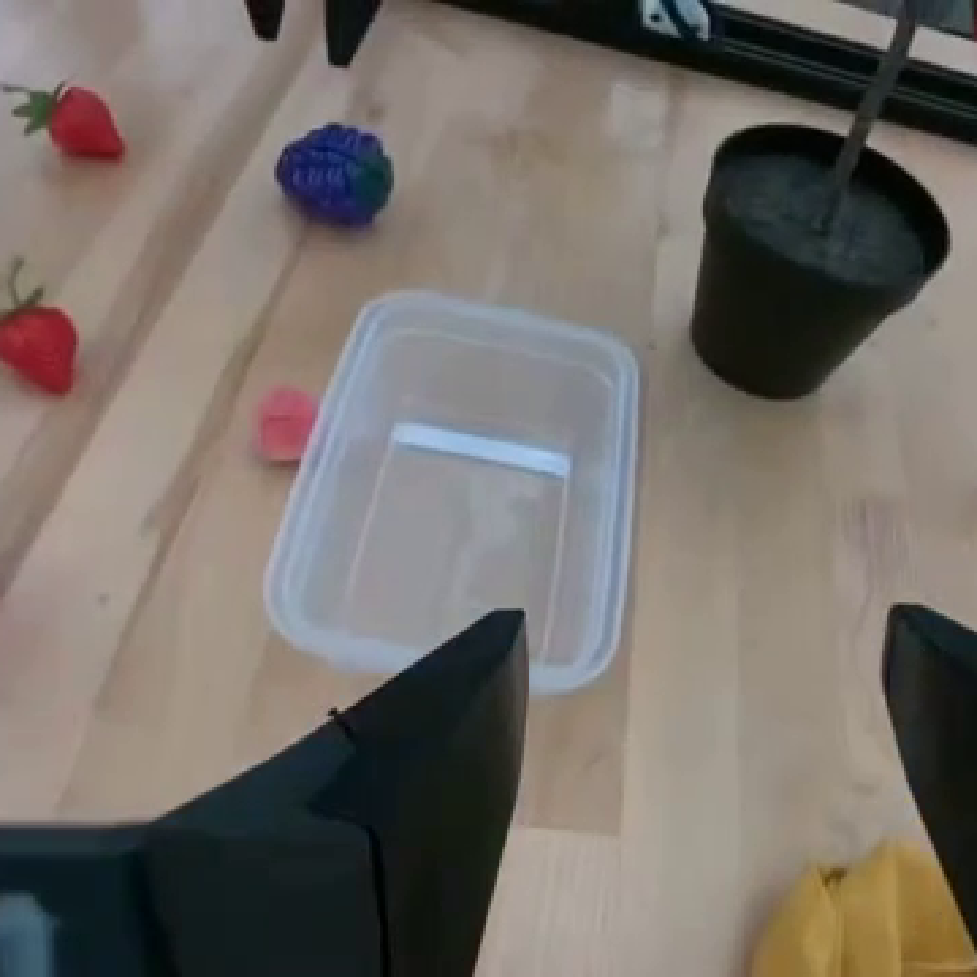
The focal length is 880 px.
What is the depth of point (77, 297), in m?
0.401
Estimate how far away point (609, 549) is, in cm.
33.4
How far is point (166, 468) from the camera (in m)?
0.362
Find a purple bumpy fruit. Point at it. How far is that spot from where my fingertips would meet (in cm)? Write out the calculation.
Where the fingertips would meet: at (703, 641), depth ≈ 10.9 cm
Purple bumpy fruit: at (335, 166), depth ≈ 43.7 cm
Forward = object depth - fingertip depth = 43.7 - 10.9 = 32.8 cm
Right of the fingertips ≈ -15.2 cm
Down from the fingertips ≈ -18.1 cm
Straight-line distance = √(forward² + right² + down²) = √(32.8² + (-15.2)² + (-18.1)²) = 40.4 cm
